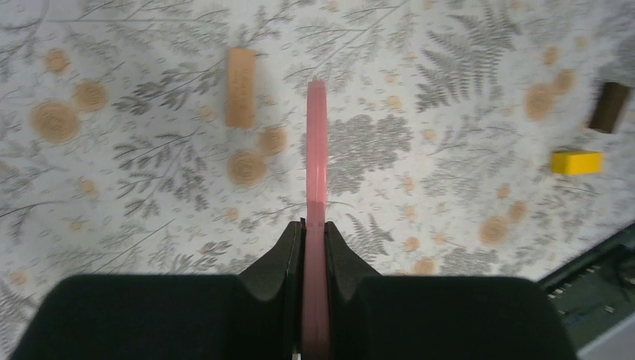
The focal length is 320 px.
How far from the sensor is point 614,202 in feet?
1.49

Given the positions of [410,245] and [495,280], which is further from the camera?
[410,245]

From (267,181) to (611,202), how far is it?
1.585ft

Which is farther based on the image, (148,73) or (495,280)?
(148,73)

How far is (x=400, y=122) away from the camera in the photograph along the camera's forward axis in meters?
0.37

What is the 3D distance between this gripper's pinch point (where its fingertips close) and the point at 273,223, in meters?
0.22

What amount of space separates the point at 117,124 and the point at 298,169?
0.18 metres

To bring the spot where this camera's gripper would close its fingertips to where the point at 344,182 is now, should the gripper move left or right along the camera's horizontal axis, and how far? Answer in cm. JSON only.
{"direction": "right", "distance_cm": 3.1}

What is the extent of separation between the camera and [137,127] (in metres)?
0.32

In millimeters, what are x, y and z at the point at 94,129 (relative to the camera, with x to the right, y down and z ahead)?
(-218, -52, 309)

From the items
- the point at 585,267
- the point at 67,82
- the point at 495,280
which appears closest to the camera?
the point at 495,280

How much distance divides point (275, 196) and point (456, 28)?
0.909 ft

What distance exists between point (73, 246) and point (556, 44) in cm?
59.3

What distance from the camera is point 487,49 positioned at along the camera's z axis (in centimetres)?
37.2

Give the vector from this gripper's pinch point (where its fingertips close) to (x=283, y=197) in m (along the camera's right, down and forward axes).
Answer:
(-0.037, -0.003, 0.210)

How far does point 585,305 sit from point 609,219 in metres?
0.14

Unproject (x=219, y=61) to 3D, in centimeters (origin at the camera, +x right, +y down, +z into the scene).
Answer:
(-10.0, -12.2, 31.9)

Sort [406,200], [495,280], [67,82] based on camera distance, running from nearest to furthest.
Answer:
[495,280] → [67,82] → [406,200]

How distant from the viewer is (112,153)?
317mm

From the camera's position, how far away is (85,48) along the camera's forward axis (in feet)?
0.97

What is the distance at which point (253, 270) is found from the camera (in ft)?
0.28

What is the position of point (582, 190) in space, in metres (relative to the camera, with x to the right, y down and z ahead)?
(0.363, 0.010, 0.439)

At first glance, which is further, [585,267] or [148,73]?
[585,267]

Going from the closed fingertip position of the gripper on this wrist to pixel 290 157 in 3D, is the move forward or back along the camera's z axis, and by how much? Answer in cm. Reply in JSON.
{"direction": "forward", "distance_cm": 20.3}

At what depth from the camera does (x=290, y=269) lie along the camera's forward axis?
0.287ft

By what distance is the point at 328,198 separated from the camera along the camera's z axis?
1.213 ft

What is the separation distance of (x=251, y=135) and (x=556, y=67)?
38.1 centimetres
